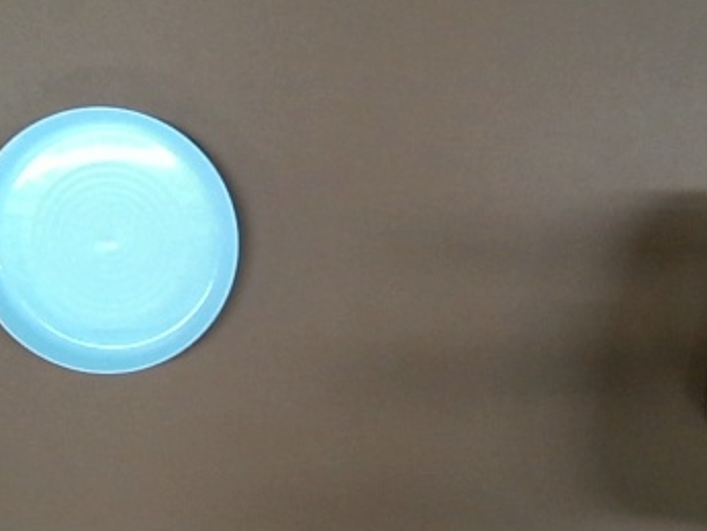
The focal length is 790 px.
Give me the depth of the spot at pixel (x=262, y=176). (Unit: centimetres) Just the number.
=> 56.8
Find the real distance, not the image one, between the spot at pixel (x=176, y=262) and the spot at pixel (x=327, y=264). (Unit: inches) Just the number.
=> 4.3
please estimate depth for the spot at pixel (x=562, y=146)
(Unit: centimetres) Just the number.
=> 58.5
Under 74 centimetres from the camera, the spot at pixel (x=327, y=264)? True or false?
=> True
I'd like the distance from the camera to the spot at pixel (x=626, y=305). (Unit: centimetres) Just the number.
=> 60.2
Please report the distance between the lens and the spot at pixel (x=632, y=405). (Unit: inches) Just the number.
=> 24.0
